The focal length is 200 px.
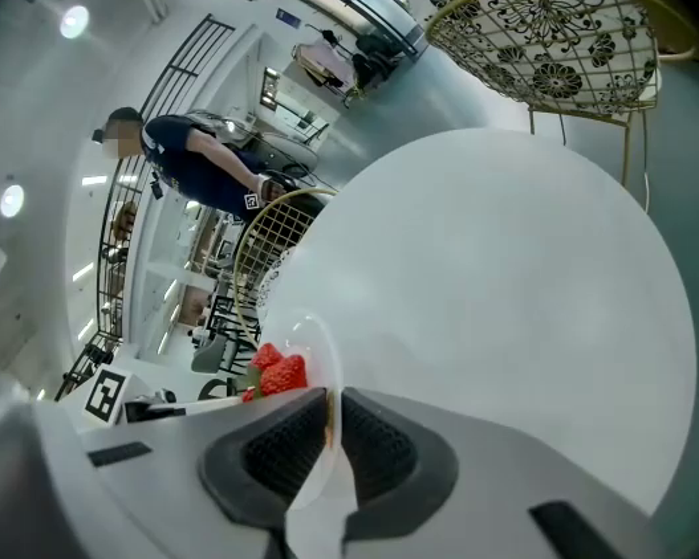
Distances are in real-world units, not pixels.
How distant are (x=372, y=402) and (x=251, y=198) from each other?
960mm

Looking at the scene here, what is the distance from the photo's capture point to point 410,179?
0.195 metres

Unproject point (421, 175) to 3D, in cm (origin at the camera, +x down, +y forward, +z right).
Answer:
(-10.3, 18.6, 7.0)

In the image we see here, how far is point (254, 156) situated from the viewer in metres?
0.863

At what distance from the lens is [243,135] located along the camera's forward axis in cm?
81.8

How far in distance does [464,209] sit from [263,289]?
0.678 metres

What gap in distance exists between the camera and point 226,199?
85.1 cm

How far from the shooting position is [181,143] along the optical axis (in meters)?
0.619

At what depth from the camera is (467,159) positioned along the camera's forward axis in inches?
5.90

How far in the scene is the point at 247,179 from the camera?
775 mm

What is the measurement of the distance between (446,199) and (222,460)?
0.205 m

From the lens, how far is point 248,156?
2.749 feet

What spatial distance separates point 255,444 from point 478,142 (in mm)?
246

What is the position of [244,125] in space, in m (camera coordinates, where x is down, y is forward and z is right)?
(-0.783, 0.823, -0.507)

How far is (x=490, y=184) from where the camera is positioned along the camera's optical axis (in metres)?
0.130

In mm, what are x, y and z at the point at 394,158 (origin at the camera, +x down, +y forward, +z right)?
(-145, 226, 54)
